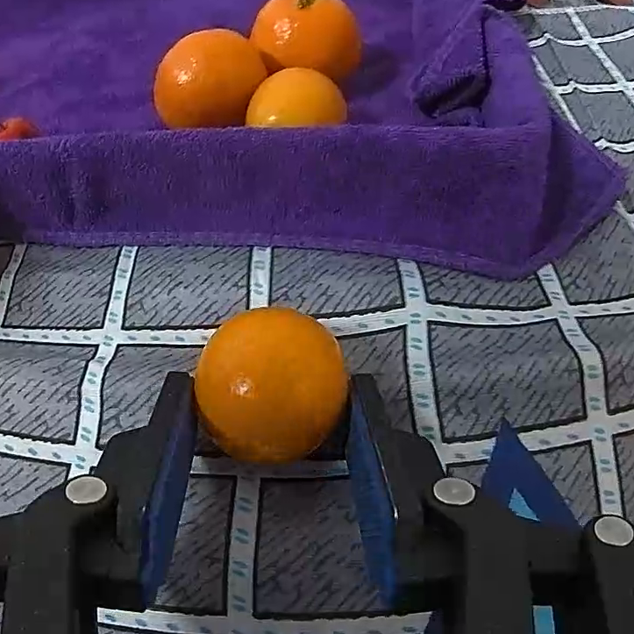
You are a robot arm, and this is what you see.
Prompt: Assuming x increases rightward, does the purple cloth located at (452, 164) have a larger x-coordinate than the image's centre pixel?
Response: Yes

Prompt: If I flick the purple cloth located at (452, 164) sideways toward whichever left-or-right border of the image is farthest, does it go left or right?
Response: Left

